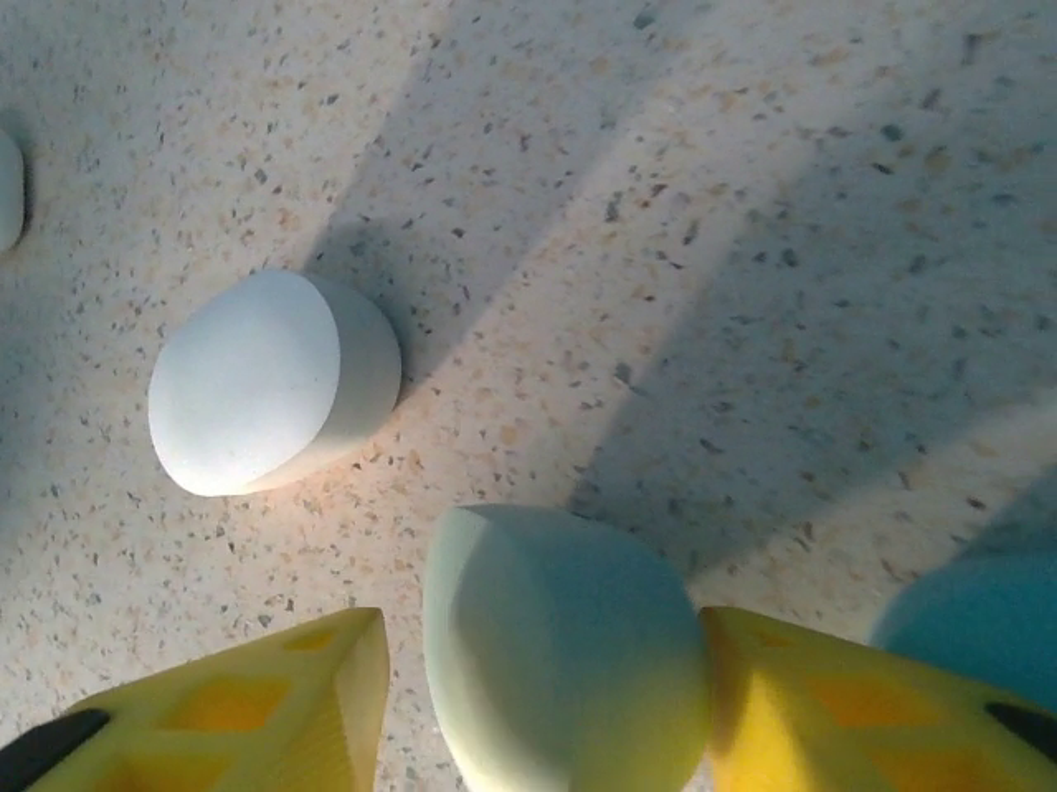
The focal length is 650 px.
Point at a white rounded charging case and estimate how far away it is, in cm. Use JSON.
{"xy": [273, 380], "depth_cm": 12.5}
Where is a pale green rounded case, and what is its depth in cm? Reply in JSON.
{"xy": [562, 652], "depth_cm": 8.0}
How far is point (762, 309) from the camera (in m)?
0.11
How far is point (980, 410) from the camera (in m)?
0.10
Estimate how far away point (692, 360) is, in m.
0.12
